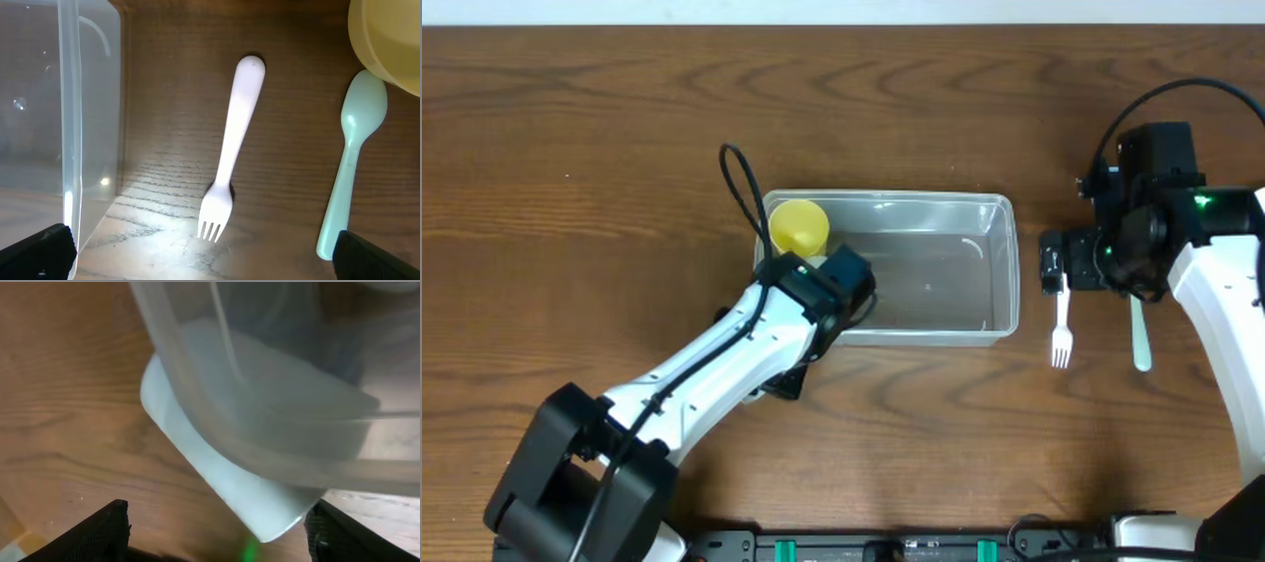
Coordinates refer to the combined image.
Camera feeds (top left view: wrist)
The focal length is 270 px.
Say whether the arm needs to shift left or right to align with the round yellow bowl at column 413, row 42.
Looks like right.

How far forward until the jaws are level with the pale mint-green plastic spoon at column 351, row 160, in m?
I'd say 0.12 metres.

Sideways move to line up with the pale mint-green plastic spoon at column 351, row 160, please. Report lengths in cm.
12 centimetres right to line up with the pale mint-green plastic spoon at column 351, row 160.

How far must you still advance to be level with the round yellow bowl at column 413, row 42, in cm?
Close to 14 centimetres.

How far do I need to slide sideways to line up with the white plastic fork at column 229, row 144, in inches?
Something like 1 inch right.

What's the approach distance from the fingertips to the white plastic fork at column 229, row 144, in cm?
13 centimetres ahead.

